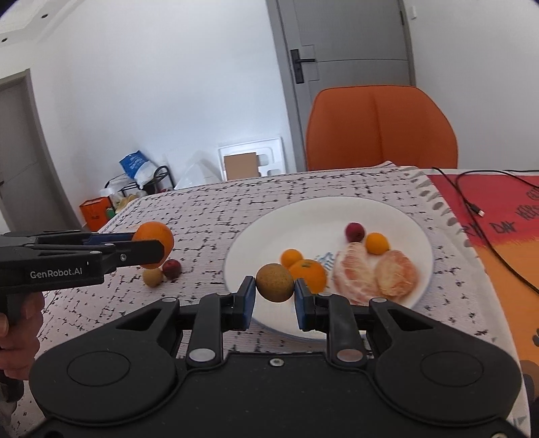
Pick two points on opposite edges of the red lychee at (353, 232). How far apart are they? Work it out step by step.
Physical span: about 2.4 cm
Opposite edges: (344, 232), (365, 232)
Span in the image = 365 - 344 = 21 px
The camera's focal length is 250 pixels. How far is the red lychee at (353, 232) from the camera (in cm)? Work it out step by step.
Depth = focal length * physical span / span in the image = 250 * 2.4 / 21 = 28.6 cm
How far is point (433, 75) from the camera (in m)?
1.033
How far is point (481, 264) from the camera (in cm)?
19.7
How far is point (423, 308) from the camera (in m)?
0.193
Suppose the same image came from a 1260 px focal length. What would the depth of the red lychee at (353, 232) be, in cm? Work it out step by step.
Depth = focal length * physical span / span in the image = 1260 * 2.4 / 21 = 144.0 cm
